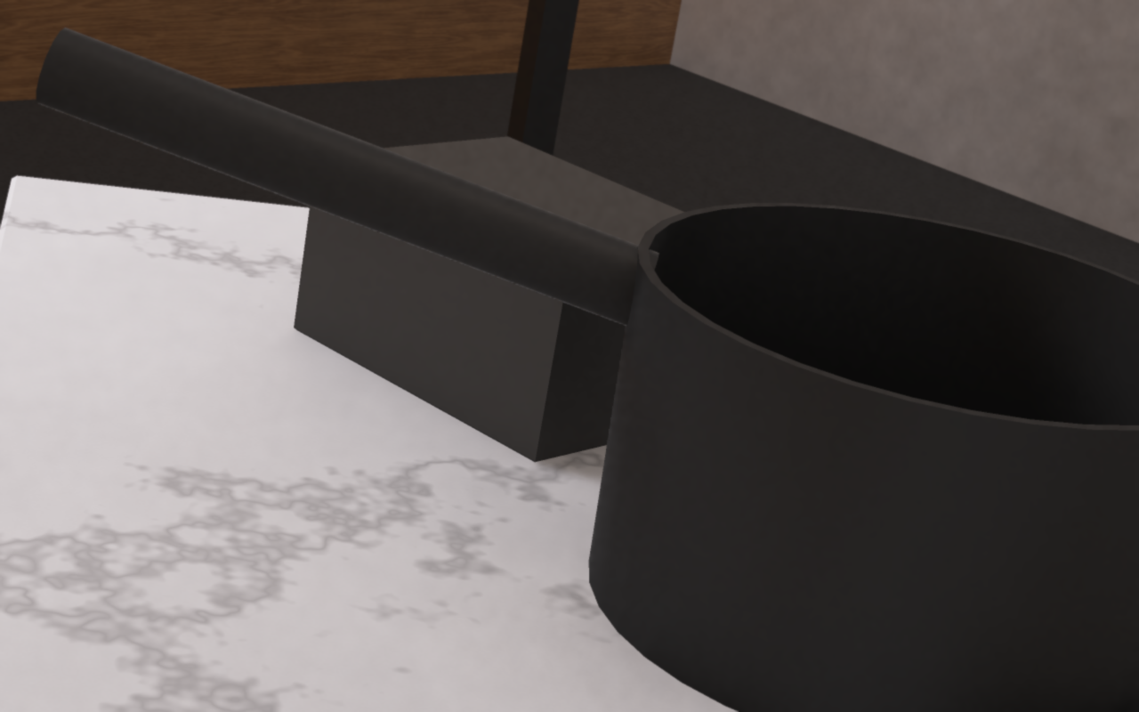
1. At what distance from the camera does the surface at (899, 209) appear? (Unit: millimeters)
around 3569 millimeters
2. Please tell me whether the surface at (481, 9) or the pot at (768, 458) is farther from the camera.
the surface at (481, 9)
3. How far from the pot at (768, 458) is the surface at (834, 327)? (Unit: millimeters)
around 152 millimeters
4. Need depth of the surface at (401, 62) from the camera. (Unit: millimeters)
around 3819 millimeters
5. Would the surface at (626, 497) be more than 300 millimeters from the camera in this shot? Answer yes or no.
yes
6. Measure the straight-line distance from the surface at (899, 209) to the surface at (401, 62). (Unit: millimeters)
around 890 millimeters
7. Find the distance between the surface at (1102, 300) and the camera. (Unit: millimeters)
around 667 millimeters
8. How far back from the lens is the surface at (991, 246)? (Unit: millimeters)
around 683 millimeters
